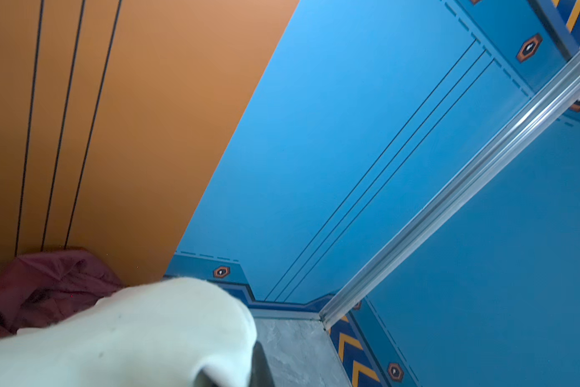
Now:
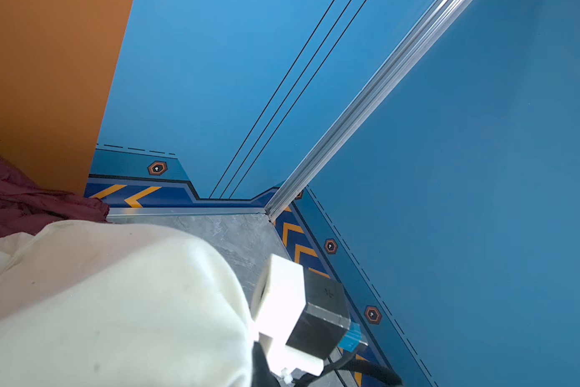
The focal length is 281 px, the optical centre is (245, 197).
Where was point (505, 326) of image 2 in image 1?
out of view
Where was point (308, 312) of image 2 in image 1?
moved
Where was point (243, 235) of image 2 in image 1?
[297, 345]
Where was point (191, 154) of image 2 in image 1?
[253, 261]
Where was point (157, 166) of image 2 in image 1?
[221, 270]
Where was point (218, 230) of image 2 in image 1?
[271, 337]
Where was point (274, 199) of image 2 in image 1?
[329, 305]
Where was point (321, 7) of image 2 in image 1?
[380, 146]
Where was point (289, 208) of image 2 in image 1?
[346, 317]
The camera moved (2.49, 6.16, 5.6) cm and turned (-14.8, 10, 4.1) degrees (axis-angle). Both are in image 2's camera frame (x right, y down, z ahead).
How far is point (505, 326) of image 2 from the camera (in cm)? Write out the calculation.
Same point in image 1: out of view, so can't triangulate
Depth ≈ 55.0 cm
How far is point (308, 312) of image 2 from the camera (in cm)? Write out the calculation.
Same point in image 1: it moved, so can't triangulate
Depth ≈ 13.9 cm
